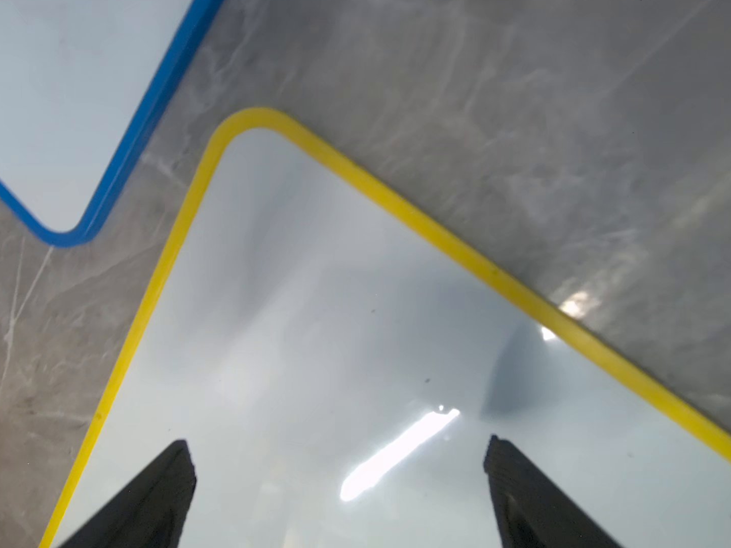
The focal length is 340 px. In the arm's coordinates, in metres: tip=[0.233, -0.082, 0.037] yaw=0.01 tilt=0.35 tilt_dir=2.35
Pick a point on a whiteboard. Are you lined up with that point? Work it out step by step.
Whiteboard: at (329, 334)
Going straight down, the gripper lands at: (364, 399)
Gap right in the image ≈ -0.013 m
Gap up in the image ≈ 0.022 m
Image right, in the arm's axes = (cos(yaw), sin(yaw)) = (cos(0.01), sin(0.01)) = (1.000, 0.010)
Image up, in the arm's axes = (-sin(yaw), cos(yaw)) = (-0.010, 1.000)
Move = gap right × image right + gap up × image up = -0.013 × (1.000, 0.010) + 0.022 × (-0.010, 1.000) = (-0.013, 0.022) m
New position = tip + move = (0.233, -0.082) + (-0.013, 0.022) = (0.220, -0.060) m
Length of the move = √((-0.013)² + 0.022²) = 0.026 m
Lined up (within 0.02 m)? 0.026 ≥ 0.02, so no
